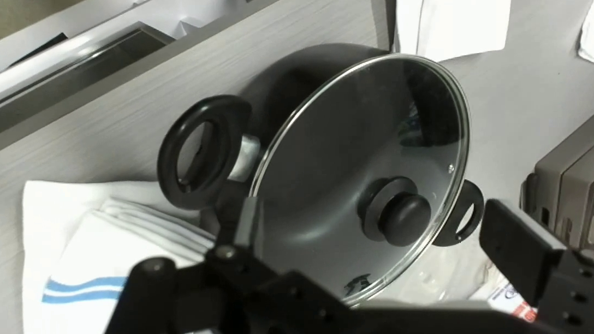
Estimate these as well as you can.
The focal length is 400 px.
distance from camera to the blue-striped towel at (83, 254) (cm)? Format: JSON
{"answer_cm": 33.0}

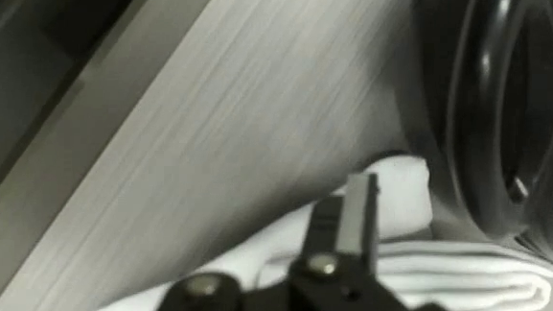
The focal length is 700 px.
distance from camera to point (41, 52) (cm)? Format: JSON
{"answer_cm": 43.6}

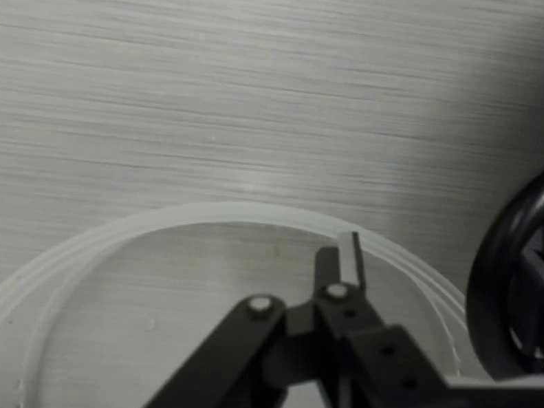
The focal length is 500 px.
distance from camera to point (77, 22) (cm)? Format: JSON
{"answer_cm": 23.4}

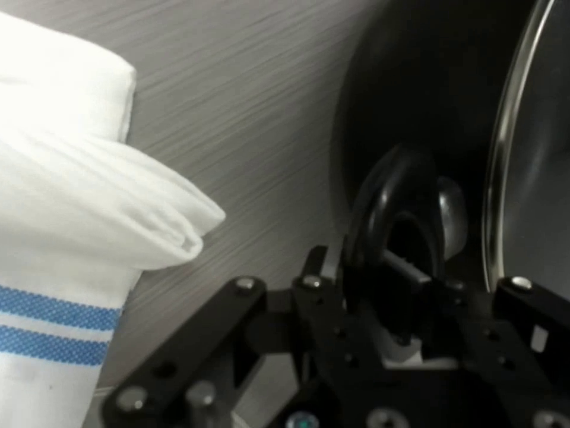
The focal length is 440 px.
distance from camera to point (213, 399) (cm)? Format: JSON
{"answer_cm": 8.6}

